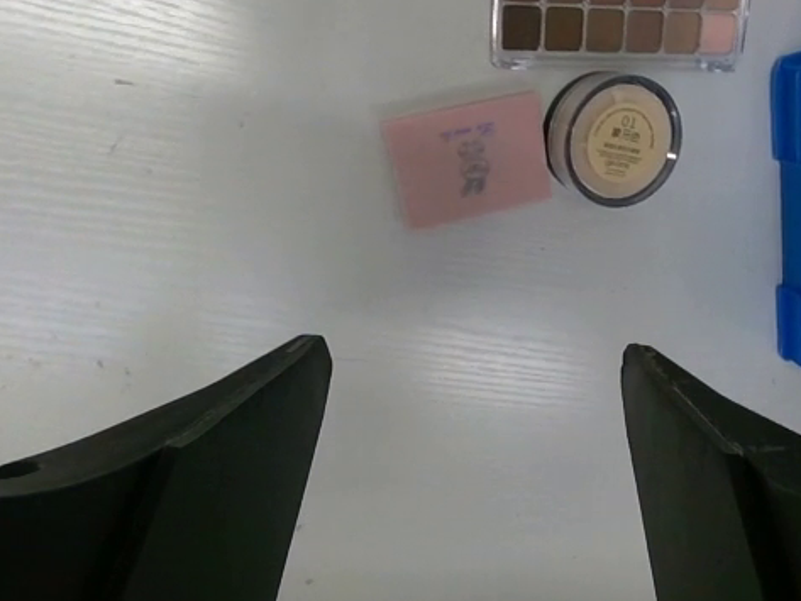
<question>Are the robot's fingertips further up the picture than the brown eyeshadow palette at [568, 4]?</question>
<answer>no</answer>
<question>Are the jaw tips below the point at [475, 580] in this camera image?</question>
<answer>no</answer>
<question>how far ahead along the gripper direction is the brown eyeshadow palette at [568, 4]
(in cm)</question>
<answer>20.7</answer>
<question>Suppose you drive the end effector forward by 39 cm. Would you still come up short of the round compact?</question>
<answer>no</answer>
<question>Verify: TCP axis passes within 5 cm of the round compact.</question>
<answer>no</answer>
